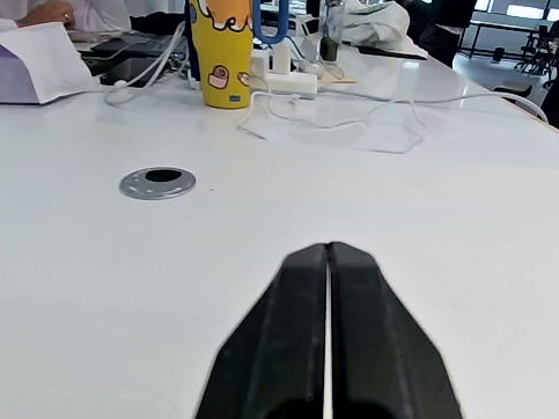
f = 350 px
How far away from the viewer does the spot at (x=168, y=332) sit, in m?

Around 0.18 metres

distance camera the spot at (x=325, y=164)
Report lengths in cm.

Around 38 centimetres

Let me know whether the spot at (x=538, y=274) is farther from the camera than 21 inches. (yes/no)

No

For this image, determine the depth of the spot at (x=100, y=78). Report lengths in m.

Around 0.64 metres

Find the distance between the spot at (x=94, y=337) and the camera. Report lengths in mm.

Around 174 millimetres

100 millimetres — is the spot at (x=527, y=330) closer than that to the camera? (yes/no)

No

